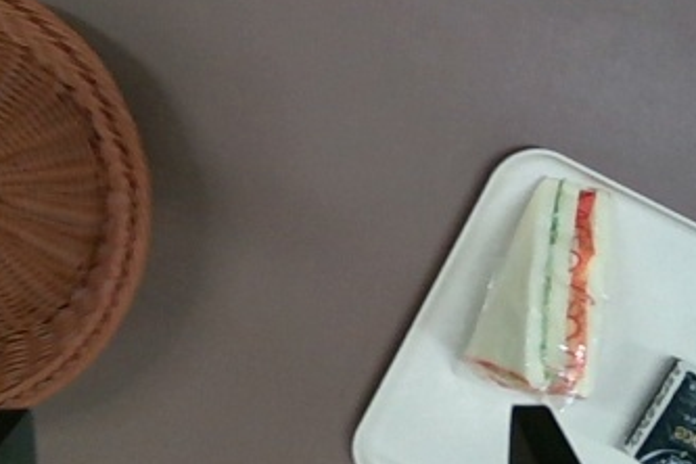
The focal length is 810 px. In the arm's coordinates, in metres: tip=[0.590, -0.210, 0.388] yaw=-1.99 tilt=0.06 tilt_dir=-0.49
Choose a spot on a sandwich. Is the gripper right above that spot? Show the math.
Sandwich: pixel (544, 291)
Spot straight below the gripper: (354, 164)
Gap right in the picture ≈ 0.115 m
Gap up in the picture ≈ -0.072 m
Picture right, in the arm's axes = (cos(yaw), sin(yaw)) = (cos(-1.99), sin(-1.99)) = (-0.407, -0.913)
Picture up, in the arm's axes = (-sin(yaw), cos(yaw)) = (0.913, -0.407)
Move = gap right × picture right + gap up × picture up = 0.115 × (-0.407, -0.913) + (-0.072) × (0.913, -0.407) = (-0.113, -0.076) m
New position = tip + move = (0.590, -0.210) + (-0.113, -0.076) = (0.477, -0.286) m
Length of the move = √((-0.113)² + (-0.076)²) = 0.136 m
Lined up (within 0.02 m)? 0.136 ≥ 0.02, so no
